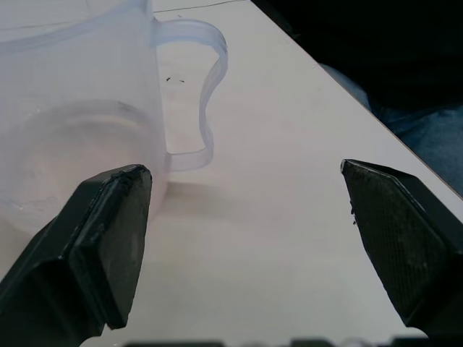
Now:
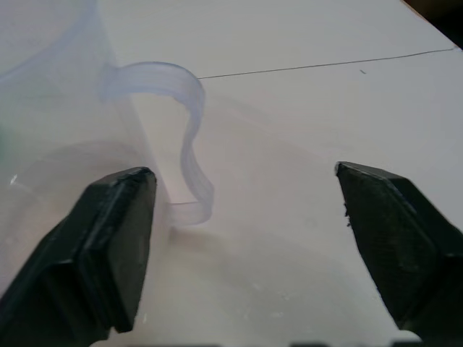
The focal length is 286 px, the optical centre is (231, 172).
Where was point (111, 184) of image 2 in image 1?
on the gripper
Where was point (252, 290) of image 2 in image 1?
hidden
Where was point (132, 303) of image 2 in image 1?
on the gripper
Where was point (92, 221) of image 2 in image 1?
on the gripper
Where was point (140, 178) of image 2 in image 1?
on the gripper
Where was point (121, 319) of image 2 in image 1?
on the gripper
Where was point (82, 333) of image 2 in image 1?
on the gripper
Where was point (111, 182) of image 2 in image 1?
on the gripper
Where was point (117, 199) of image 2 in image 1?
on the gripper
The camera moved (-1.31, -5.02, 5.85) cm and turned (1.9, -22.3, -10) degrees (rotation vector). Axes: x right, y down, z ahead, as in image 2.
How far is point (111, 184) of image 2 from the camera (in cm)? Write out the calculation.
Match in image 1: it moves with the camera, so can't triangulate
Estimated depth ≈ 7.3 cm
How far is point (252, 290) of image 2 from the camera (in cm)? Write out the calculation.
Match in image 1: hidden, so can't triangulate
Estimated depth ≈ 13.6 cm
